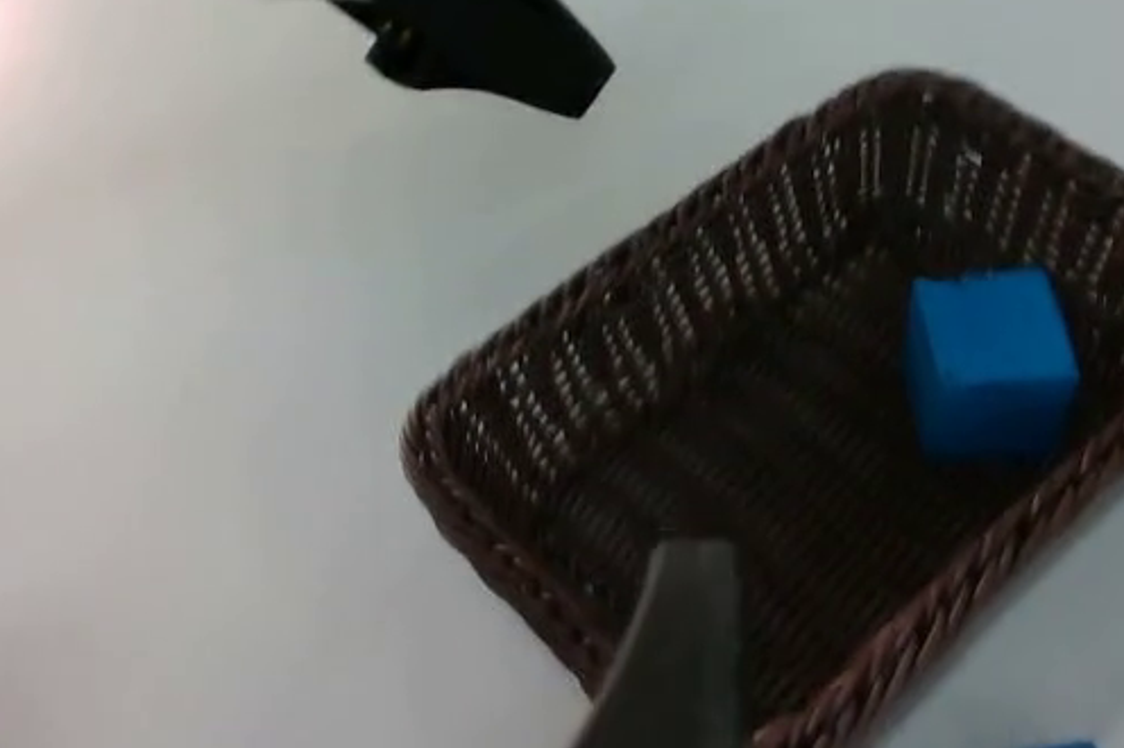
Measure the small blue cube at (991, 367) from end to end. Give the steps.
True span: about 6.7 cm
Edge pixels: (991, 275), (991, 456)
Apparent span = 456 - 275 = 181 px
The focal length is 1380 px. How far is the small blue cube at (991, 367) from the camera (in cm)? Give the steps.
Distance from the camera = focal length * true span / apparent span = 1380 * 6.7 / 181 = 51.1 cm
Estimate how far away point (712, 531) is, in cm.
50.9
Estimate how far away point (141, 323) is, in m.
0.619
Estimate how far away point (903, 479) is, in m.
0.515
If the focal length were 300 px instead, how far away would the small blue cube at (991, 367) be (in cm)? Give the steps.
Distance from the camera = focal length * true span / apparent span = 300 * 6.7 / 181 = 11.1 cm
